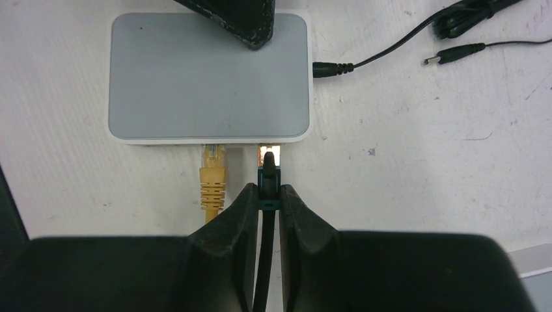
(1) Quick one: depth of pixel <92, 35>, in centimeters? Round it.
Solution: The range from the camera to pixel <92, 35> is 16 centimeters.
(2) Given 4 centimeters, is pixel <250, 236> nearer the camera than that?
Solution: no
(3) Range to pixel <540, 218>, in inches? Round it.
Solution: The camera sees pixel <540, 218> at a depth of 7 inches.
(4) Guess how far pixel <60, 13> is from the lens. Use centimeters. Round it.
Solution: Looking through the camera, pixel <60, 13> is about 16 centimeters away.
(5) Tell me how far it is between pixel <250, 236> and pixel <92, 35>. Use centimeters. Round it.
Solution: A straight line from pixel <250, 236> to pixel <92, 35> would be 15 centimeters long.
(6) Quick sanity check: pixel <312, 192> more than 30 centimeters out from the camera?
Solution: no
